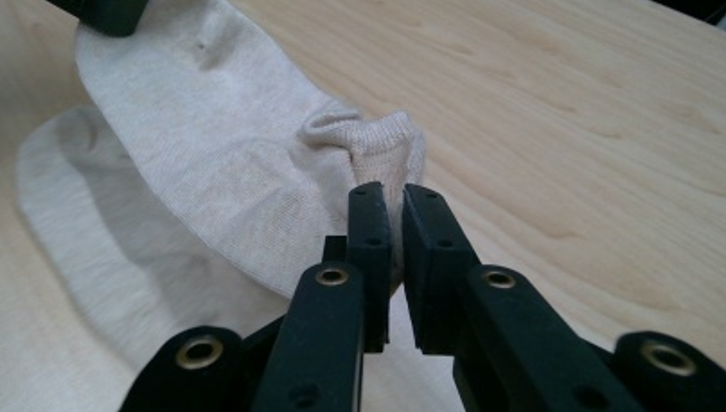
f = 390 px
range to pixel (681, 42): 0.343 m
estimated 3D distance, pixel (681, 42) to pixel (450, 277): 0.410 m
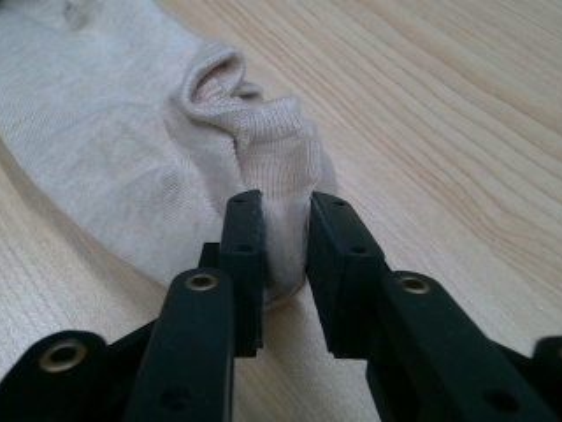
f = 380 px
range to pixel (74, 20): 0.154 m
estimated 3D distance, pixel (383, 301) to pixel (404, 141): 0.102 m
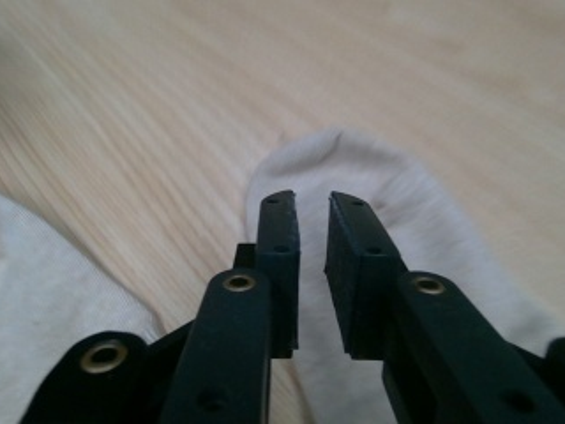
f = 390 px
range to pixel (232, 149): 0.165 m
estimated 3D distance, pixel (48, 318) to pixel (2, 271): 0.024 m
